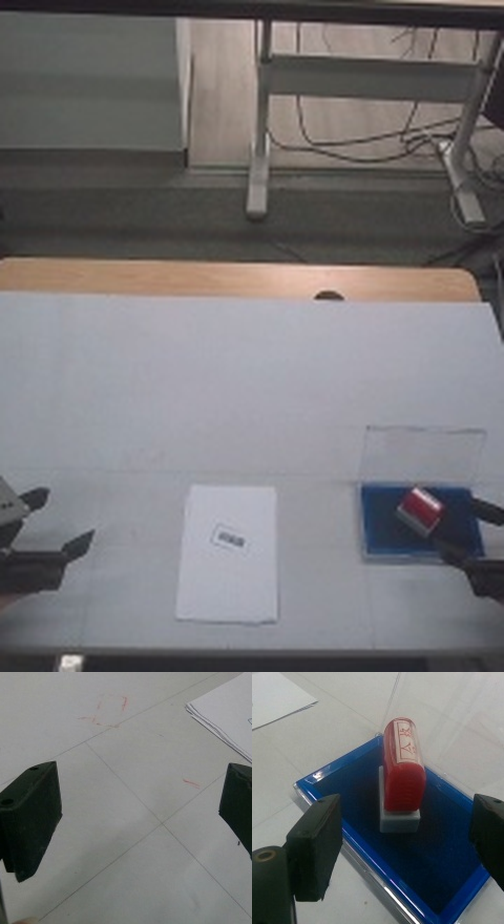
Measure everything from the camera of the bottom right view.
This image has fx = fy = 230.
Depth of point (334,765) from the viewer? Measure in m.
About 0.18 m
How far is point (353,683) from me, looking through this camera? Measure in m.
About 0.28 m
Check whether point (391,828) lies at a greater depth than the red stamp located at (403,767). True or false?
True
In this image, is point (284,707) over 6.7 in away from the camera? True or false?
True
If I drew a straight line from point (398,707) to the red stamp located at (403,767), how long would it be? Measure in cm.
About 17 cm
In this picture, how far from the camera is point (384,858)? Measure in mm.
About 134 mm
